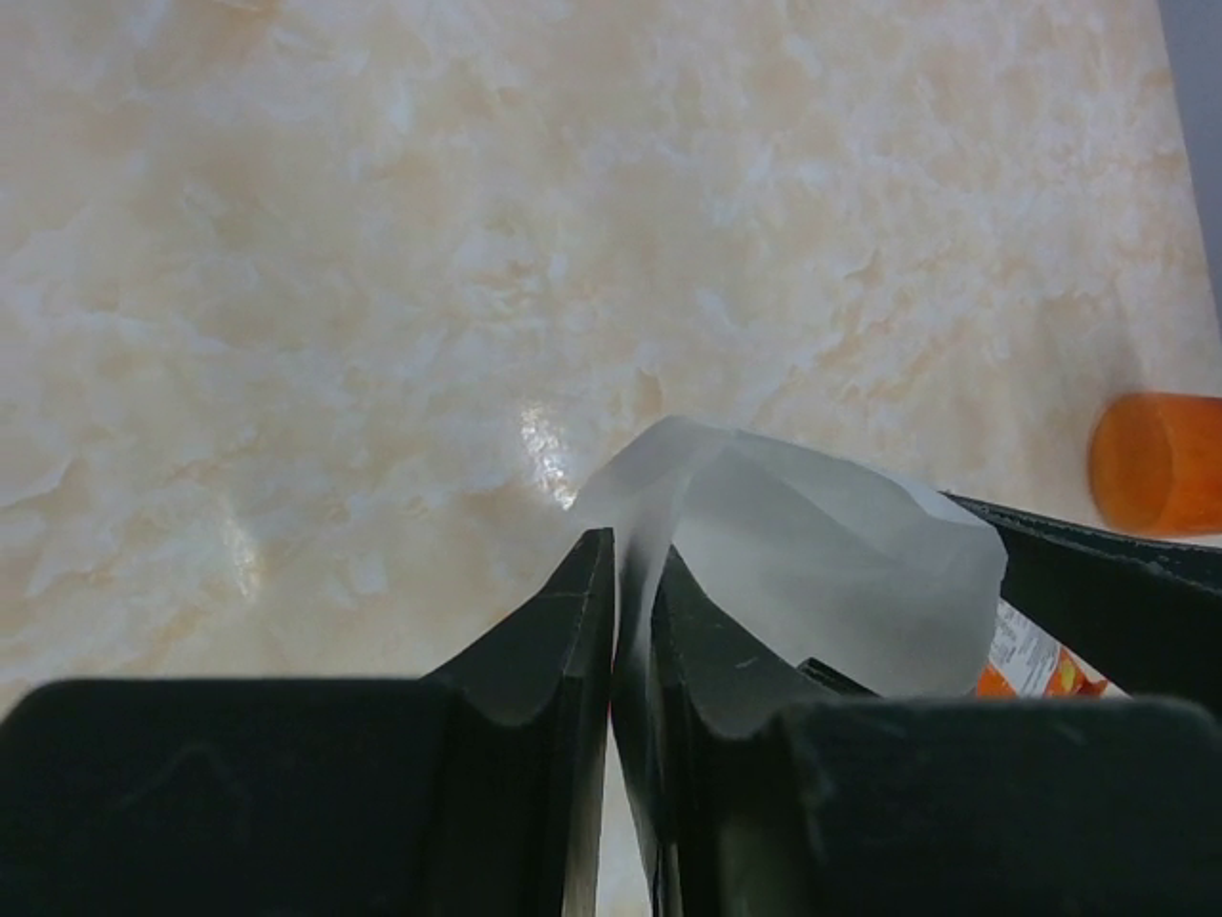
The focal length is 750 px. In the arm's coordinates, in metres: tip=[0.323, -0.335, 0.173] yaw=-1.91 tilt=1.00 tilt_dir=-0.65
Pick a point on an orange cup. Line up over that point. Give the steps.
Orange cup: pixel (1156, 444)
Where the gripper would land: (458, 530)
Gap right in the picture ≈ 0.381 m
Gap up in the picture ≈ 0.041 m
Picture right, in the arm's axes = (cos(yaw), sin(yaw)) = (cos(-1.91), sin(-1.91)) = (-0.333, -0.943)
Picture up, in the arm's axes = (-sin(yaw), cos(yaw)) = (0.943, -0.333)
Move = gap right × picture right + gap up × picture up = 0.381 × (-0.333, -0.943) + 0.041 × (0.943, -0.333) = (-0.088, -0.373) m
Target = tip + move = (0.323, -0.335) + (-0.088, -0.373) = (0.235, -0.708) m
Distance to move = √((-0.088)² + (-0.373)²) = 0.383 m
Lined up to begin with (within 0.02 m)? 0.383 ≥ 0.02, so no
